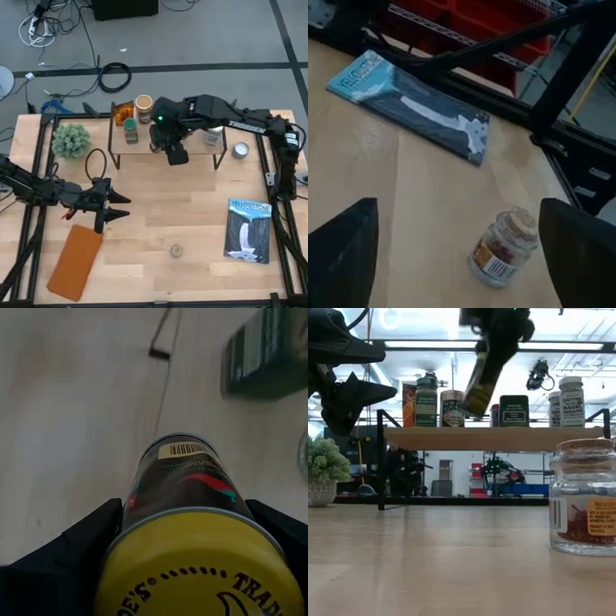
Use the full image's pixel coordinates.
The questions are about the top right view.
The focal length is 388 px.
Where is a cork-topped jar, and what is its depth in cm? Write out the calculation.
Pixel: (502, 248)
Edge pixels: (480, 279), (529, 215)
Size in pixels = sqrt((529 - 480)^2 + (279 - 215)^2) = 81 px
Actual size ≈ 6.6 cm
Distance = focal length * actual size / size in pixels = 388 * 6.6 / 81 = 31.6 cm
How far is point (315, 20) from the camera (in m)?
0.59
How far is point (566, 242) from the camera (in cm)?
9.0
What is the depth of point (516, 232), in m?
0.30
